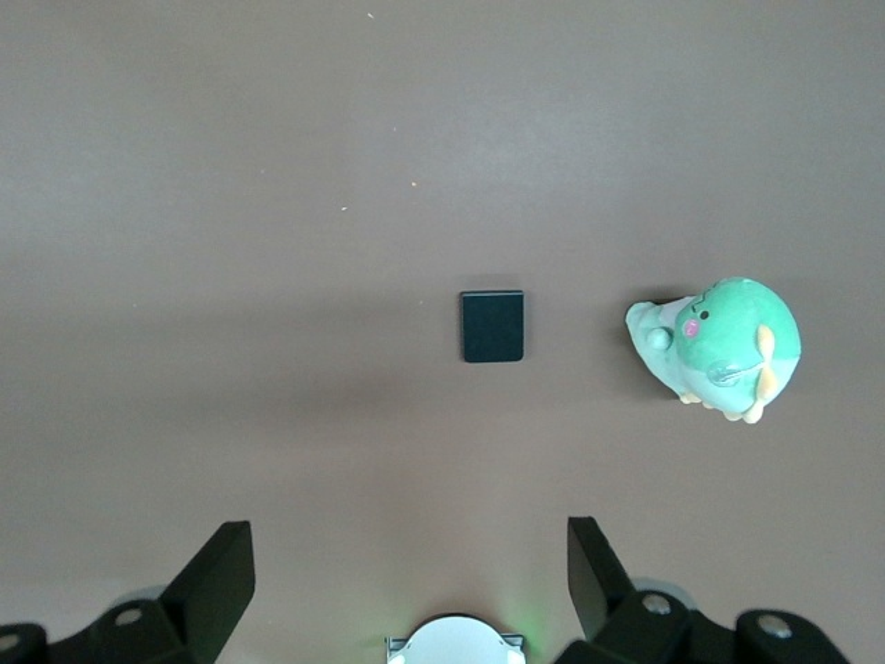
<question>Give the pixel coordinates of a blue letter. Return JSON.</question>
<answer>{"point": null}</answer>
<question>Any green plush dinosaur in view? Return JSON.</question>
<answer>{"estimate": true}</answer>
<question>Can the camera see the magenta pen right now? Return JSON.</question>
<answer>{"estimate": false}</answer>
